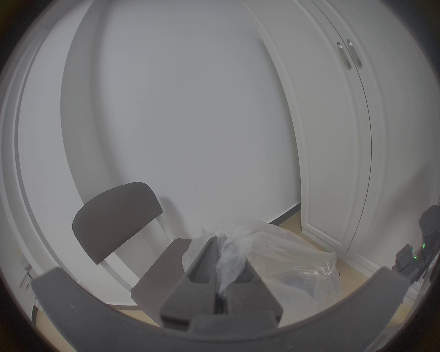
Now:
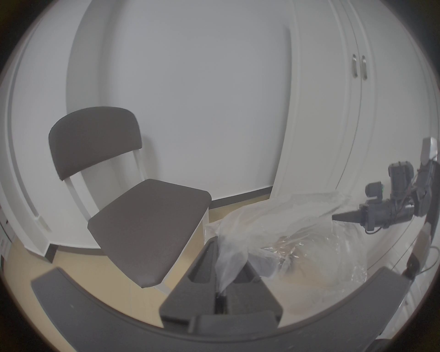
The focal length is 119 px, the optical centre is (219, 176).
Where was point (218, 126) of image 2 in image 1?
[229, 167]
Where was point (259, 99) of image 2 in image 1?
[259, 124]
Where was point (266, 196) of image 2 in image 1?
[298, 214]
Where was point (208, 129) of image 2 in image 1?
[220, 173]
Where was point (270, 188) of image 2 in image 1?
[299, 204]
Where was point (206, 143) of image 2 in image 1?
[223, 187]
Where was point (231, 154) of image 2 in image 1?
[250, 188]
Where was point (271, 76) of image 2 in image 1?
[262, 97]
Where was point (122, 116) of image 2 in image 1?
[136, 190]
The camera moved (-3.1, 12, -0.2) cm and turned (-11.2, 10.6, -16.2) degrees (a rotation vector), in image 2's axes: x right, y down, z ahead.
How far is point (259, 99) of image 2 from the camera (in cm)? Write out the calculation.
Match in image 1: (259, 124)
Lens distortion: too large to triangulate
Depth by eye ~ 72.2 cm
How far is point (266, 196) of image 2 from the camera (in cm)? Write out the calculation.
Match in image 1: (298, 214)
Lens distortion: too large to triangulate
Depth by eye ~ 116.4 cm
